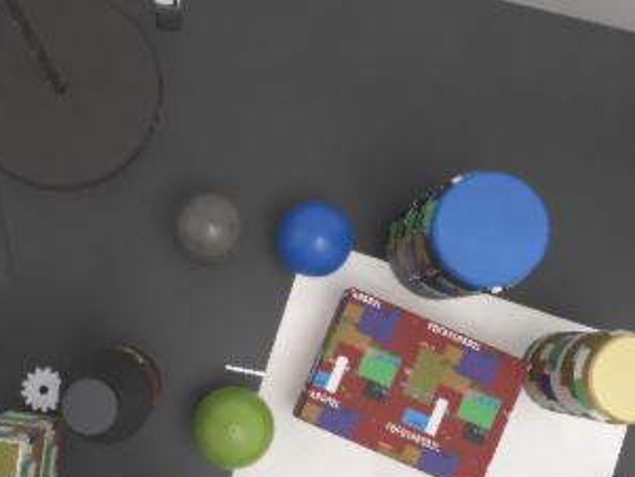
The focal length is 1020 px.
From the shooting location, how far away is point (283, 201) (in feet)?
2.596

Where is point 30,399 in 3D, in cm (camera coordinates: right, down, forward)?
(-21.5, 12.1, 74.2)

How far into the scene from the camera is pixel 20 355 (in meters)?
0.757

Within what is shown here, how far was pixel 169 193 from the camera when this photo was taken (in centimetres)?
78.2

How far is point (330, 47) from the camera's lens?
80.7cm

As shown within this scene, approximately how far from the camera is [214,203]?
2.403 ft

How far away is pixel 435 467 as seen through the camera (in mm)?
739

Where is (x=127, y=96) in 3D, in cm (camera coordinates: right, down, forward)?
(-14.4, -10.8, 77.1)

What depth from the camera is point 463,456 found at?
2.434 feet

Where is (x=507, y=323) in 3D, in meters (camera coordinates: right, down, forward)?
(0.145, 0.066, 0.802)

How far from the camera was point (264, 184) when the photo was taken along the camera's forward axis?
31.14 inches

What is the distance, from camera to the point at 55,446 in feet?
2.385
